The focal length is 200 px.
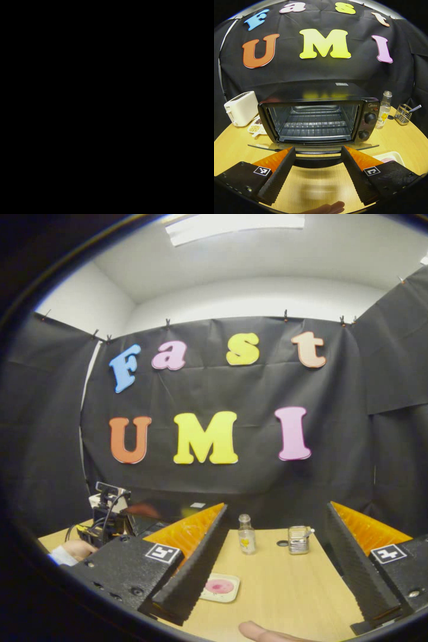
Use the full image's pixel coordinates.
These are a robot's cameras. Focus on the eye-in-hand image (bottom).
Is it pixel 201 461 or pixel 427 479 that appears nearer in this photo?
pixel 427 479

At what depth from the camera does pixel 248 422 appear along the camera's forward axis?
3.266 feet

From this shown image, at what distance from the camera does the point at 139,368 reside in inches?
45.27

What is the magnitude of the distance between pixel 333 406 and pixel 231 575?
102.3 cm

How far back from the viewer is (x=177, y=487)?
1.036m

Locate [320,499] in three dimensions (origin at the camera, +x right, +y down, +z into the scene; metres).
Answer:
(0.536, 0.445, 0.834)

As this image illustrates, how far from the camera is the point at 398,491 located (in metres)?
0.518

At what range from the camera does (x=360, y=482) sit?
76.0 centimetres

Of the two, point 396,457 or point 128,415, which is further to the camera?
point 128,415

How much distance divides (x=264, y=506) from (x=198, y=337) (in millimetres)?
1234

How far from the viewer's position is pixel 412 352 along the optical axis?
407 mm

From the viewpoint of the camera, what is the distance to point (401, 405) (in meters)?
0.534

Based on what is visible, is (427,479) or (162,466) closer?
(427,479)

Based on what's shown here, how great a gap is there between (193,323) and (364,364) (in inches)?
45.85

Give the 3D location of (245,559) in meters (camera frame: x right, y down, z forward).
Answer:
(0.066, 0.536, 0.540)

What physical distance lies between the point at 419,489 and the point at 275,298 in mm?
1620

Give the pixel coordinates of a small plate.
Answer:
[219, 587]

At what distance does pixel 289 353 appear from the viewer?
978 millimetres
